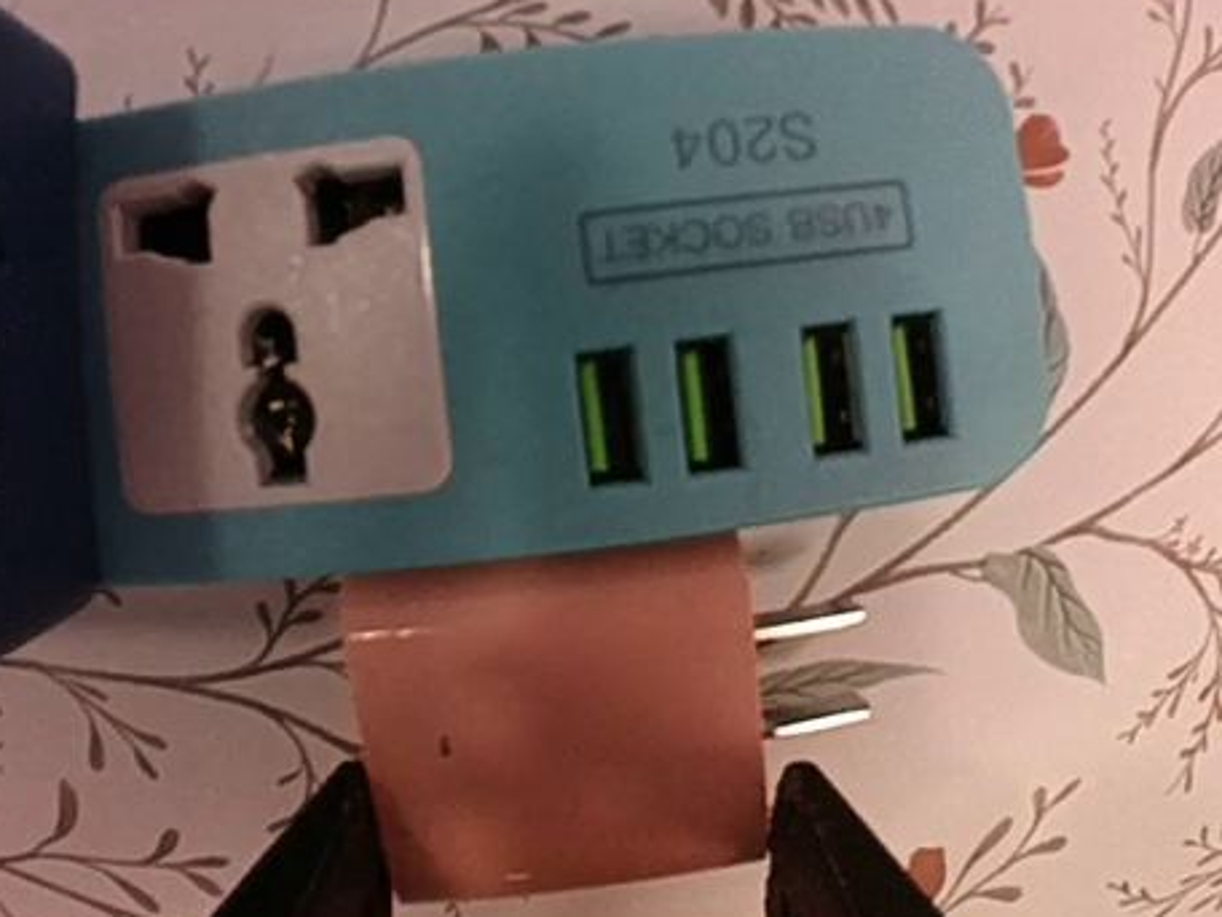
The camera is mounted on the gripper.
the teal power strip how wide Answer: About 0.047 metres across.
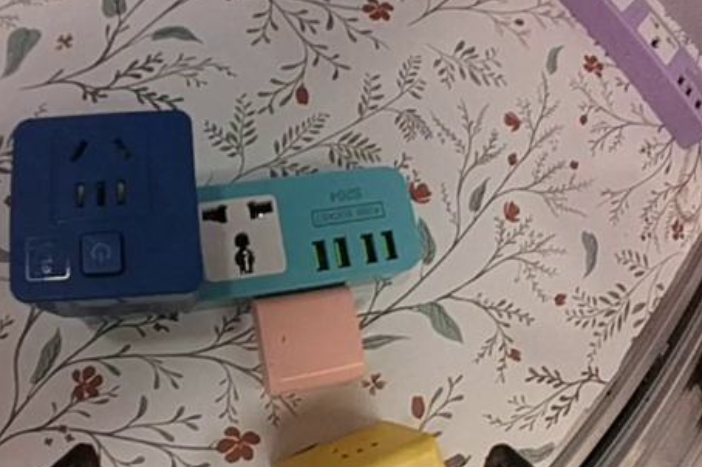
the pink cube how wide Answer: About 0.042 metres across.
